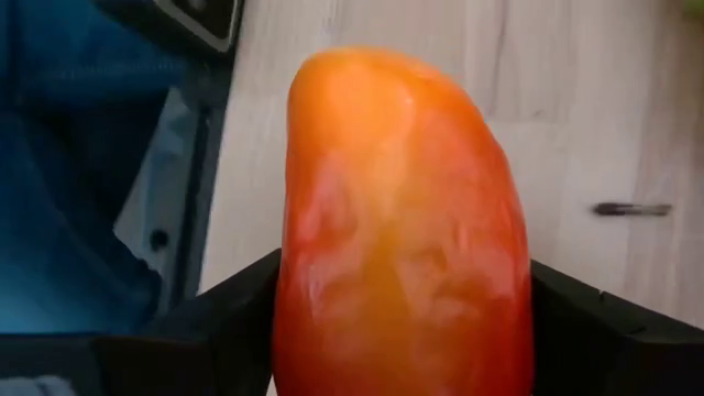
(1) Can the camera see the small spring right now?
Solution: No.
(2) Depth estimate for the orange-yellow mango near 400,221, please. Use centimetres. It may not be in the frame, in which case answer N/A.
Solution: 7.0 cm.
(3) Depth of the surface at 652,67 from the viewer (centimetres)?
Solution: 12.2 cm.
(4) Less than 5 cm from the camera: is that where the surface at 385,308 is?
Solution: No.
